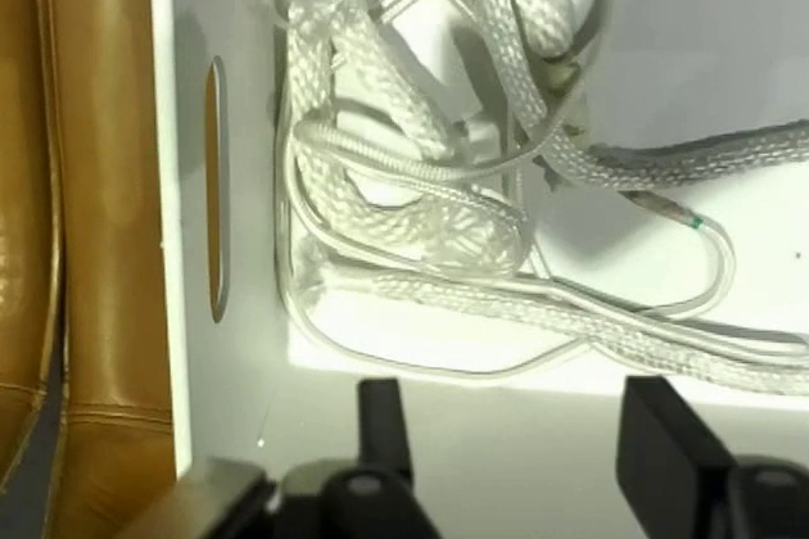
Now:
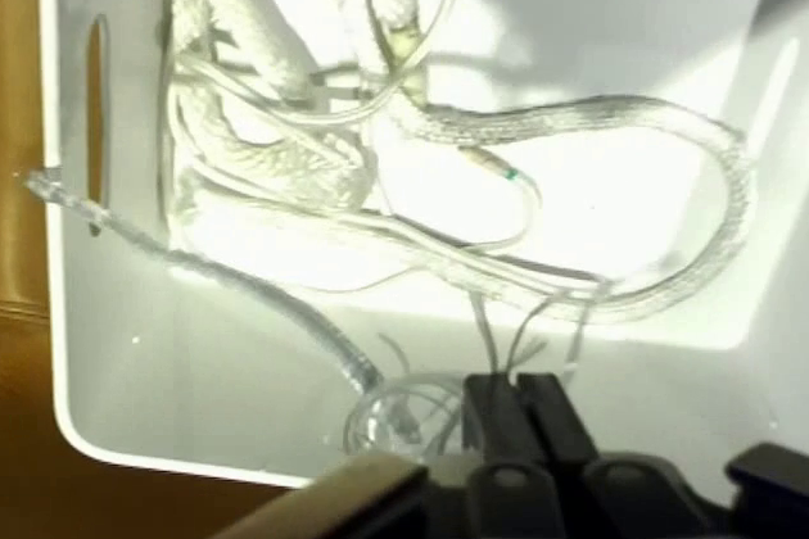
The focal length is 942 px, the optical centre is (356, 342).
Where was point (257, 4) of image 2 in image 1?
[388, 42]
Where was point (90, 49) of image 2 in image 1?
[206, 96]
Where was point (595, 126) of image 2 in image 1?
[800, 156]
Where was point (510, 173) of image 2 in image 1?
[694, 221]
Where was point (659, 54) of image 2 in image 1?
out of view
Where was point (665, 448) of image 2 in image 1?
out of view
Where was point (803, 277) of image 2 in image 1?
out of view
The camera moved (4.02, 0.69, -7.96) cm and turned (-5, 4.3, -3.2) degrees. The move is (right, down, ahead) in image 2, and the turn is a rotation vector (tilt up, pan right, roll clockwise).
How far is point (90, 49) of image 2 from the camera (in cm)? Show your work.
Match in image 1: (206, 96)
Lens distortion: small
With the camera's turn undone = (206, 96) rotated by (5, -4.3, 3.2) degrees = (144, -9)
Parallax in y = -9 - 49 = -58 px
Pixels from centre = -9 - 342 = -351 px
Depth = (focal length * move down - pixels from centre * move ahead) / parallax = (942 * 0.69 - (-351) * (-7.96)) / (-58) = (649.98 - 2793.96) / (-58) = -2143.98 / (-58) = 37.0 cm
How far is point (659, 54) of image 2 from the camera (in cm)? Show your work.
Match in image 1: out of view, so can't triangulate
Depth by eye ~ 47.8 cm
